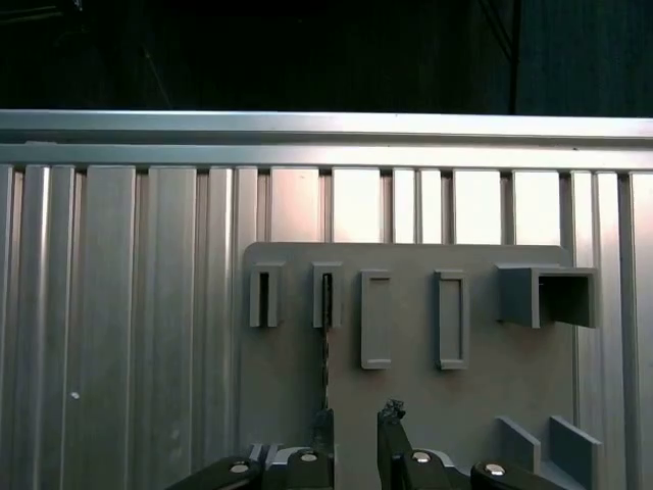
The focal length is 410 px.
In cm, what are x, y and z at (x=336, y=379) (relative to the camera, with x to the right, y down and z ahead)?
(0.7, 8.0, 25.0)

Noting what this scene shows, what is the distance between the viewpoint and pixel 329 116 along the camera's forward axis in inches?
10.32

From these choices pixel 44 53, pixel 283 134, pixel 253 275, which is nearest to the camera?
pixel 253 275

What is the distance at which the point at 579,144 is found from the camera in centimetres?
27.0

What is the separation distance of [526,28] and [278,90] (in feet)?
2.35

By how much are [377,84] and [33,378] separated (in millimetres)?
1049

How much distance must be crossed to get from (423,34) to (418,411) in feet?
3.70

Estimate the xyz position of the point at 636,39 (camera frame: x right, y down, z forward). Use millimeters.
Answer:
(875, -594, 1126)

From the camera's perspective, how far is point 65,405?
0.826ft

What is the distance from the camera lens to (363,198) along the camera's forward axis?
0.26 m

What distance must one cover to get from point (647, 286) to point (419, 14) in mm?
1090

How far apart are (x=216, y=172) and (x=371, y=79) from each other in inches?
37.52

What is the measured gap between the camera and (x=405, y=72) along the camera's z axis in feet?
3.60

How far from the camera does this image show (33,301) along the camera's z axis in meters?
0.25

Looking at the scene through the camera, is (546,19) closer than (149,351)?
No

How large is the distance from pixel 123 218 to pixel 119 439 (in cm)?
13.9

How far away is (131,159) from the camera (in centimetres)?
26.1

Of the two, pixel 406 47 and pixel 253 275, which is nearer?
pixel 253 275

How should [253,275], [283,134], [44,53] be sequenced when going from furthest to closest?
[44,53] > [283,134] > [253,275]

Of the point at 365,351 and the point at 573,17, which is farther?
the point at 573,17

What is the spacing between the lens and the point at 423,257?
25.4 cm

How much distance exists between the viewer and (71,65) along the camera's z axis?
1099mm

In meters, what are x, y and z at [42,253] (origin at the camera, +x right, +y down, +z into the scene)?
(-0.181, 0.002, 0.256)
